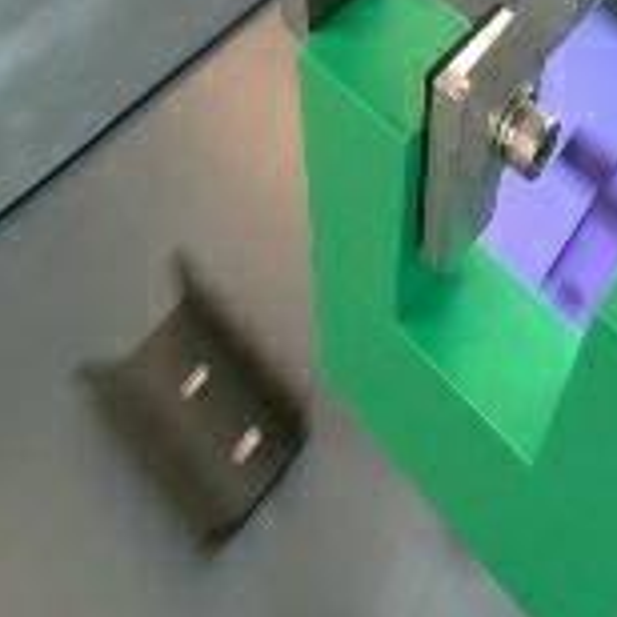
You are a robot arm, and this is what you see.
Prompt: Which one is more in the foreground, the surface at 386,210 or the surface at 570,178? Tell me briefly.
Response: the surface at 386,210

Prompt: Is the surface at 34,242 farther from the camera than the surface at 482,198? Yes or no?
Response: yes

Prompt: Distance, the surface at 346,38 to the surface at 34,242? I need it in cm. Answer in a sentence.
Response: The distance is about 41.5 cm.

